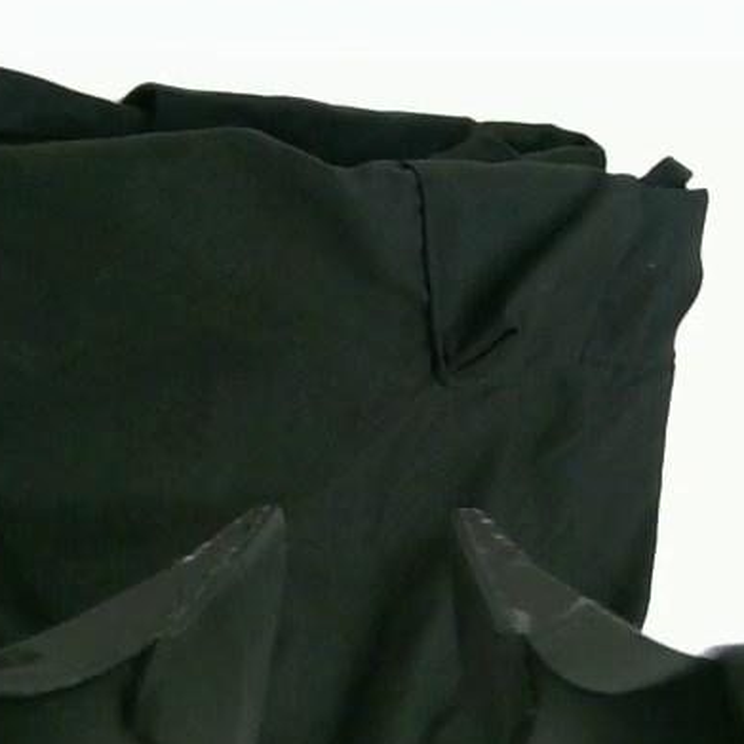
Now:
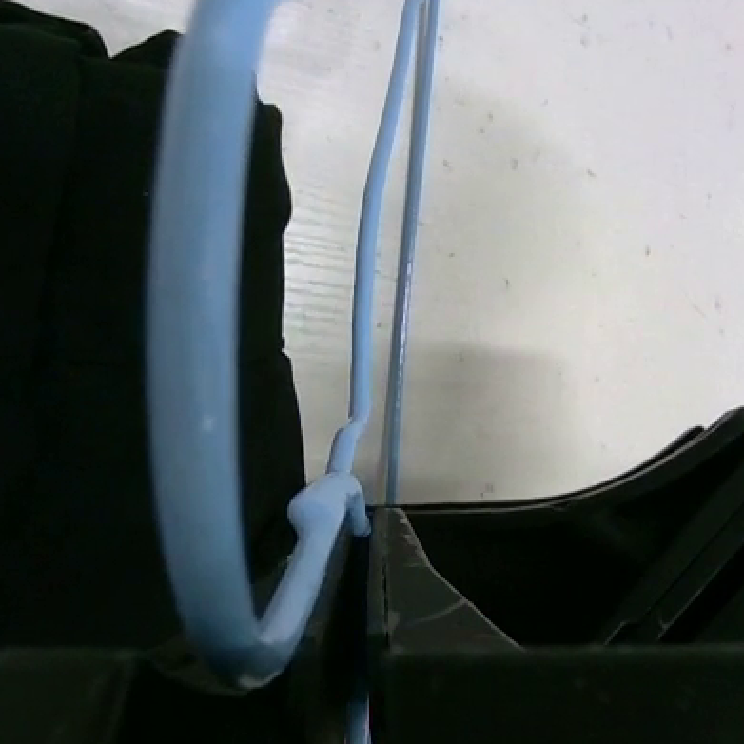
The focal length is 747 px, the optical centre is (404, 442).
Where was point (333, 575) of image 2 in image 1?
on the gripper
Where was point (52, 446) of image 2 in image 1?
[567, 405]
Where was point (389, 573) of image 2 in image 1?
on the gripper
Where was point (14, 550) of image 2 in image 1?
[535, 465]
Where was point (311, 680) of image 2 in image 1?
on the gripper
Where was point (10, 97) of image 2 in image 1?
[595, 206]
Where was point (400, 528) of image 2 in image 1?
on the gripper
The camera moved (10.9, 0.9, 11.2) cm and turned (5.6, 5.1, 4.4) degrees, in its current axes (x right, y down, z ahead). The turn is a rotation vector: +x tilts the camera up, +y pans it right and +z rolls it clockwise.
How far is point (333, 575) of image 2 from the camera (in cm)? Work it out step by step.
Match in image 1: it moves with the camera, so can't triangulate
Depth ~ 10.4 cm
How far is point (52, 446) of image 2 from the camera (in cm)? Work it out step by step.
Match in image 1: (567, 405)
Lens distortion: small
Corrected for the turn = (567, 405) rotated by (-5.6, -5.1, -4.4) degrees = (498, 468)
Parallax in x = 498 - 52 = 446 px
Pixels from centre = 498 - 404 = 94 px
Depth = (focal length * move right - pixels from centre * move ahead) / parallax = (747 * 10.9 - 94 * 11.2) / 446 = (8142.3 - 1052.8) / 446 = 7089.5 / 446 = 15.9 cm
